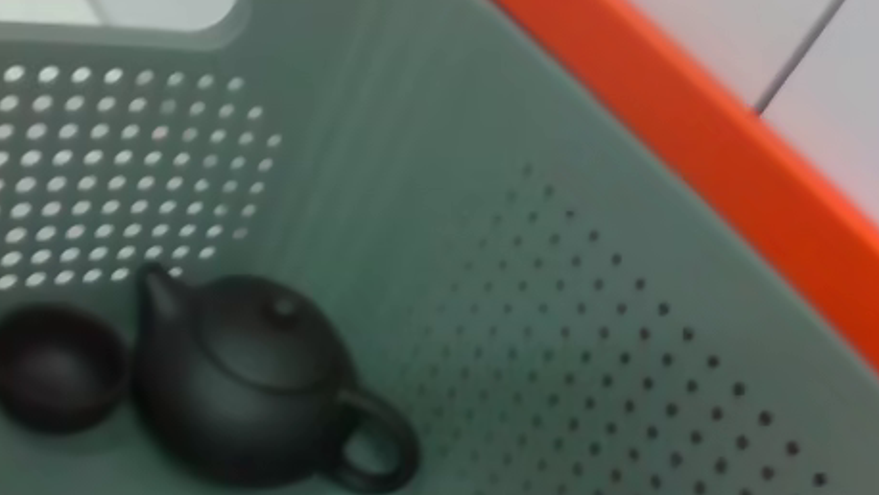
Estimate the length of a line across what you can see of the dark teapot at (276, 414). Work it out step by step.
Actual size: about 7.0 cm
Opposite edges: (271, 486), (285, 289)
Size in pixels = sqrt((285 - 271)^2 + (486 - 289)^2) = 197 px
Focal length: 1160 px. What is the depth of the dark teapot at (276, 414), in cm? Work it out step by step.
Depth = focal length * actual size / size in pixels = 1160 * 7.0 / 197 = 41.2 cm
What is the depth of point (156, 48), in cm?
36.0
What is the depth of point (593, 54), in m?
0.341
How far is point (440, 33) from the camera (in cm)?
38.1
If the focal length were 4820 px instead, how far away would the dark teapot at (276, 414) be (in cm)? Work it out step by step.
Depth = focal length * actual size / size in pixels = 4820 * 7.0 / 197 = 171.3 cm
